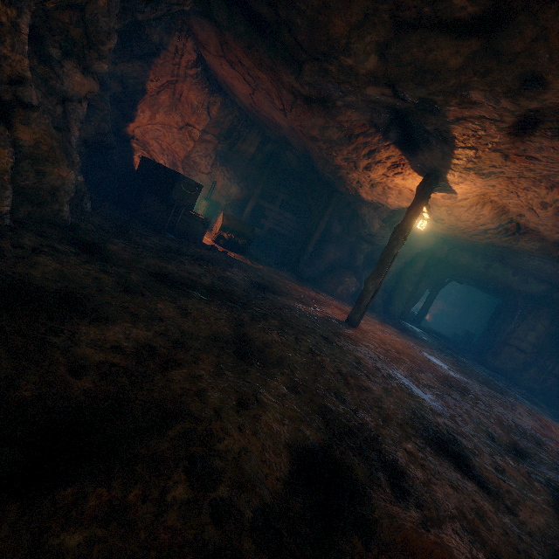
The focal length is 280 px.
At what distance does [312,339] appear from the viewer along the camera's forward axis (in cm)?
464

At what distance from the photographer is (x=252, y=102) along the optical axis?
32.2 ft

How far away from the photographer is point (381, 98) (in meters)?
5.56

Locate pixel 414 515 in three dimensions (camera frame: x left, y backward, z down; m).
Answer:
(-0.98, -2.02, 1.71)

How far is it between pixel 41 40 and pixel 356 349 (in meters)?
7.64

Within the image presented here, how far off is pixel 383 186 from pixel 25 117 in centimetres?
986

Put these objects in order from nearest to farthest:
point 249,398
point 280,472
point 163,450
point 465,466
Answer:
point 163,450
point 280,472
point 249,398
point 465,466

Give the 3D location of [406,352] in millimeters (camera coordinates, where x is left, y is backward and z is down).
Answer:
(-3669, -8070, 2106)

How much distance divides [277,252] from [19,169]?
1156 cm

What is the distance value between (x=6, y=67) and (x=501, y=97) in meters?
6.71

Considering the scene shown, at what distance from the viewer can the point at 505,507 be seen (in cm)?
287

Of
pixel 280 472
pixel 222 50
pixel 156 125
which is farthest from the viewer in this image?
pixel 156 125

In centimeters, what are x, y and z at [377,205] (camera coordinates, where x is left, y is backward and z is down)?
(-436, -1241, -328)

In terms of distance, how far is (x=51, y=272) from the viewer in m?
2.93

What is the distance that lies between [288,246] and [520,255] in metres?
10.2

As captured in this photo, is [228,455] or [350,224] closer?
[228,455]

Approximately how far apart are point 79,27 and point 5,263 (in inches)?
173

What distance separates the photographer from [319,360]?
13.4ft

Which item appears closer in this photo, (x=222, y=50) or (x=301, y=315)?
(x=301, y=315)

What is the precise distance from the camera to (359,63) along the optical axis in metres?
4.61

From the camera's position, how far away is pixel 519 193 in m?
7.61

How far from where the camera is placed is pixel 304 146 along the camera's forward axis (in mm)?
10953

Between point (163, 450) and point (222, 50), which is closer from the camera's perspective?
point (163, 450)
